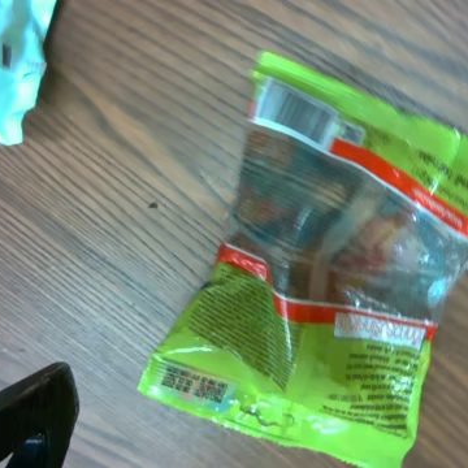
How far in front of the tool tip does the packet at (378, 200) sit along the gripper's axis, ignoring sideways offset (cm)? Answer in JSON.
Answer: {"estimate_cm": 10.9}
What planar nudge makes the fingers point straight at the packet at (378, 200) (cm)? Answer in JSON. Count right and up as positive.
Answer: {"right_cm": 4.5, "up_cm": 0.5}
